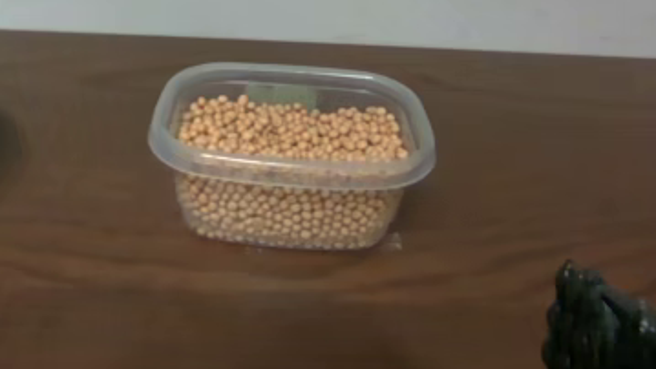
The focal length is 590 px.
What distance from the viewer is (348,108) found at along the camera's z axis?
0.396 meters

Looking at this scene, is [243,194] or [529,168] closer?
[243,194]

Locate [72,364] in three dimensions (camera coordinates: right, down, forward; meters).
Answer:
(-0.122, 0.086, 0.276)

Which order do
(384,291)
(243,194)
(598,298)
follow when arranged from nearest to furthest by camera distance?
(598,298)
(243,194)
(384,291)

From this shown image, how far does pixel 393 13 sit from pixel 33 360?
47.7cm

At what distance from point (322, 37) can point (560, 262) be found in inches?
13.55

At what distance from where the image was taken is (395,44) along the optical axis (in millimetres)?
633

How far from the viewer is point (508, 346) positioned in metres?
0.321

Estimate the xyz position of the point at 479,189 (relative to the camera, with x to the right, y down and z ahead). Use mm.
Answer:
(103, 2, 431)

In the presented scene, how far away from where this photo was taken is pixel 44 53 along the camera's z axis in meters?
0.533

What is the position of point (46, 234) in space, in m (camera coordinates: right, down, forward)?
(-0.169, 0.031, 0.340)

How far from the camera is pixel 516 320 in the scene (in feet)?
1.101

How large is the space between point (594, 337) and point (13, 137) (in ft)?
1.410

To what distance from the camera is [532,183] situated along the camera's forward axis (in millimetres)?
443

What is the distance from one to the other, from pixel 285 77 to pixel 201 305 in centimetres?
15.8

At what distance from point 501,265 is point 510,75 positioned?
27.8cm

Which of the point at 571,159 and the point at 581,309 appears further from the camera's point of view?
the point at 571,159

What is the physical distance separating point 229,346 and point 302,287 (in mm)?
56

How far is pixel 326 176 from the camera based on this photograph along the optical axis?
303mm

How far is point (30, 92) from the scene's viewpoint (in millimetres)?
473

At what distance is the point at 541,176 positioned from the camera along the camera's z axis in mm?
453

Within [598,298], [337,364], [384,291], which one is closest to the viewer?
[598,298]
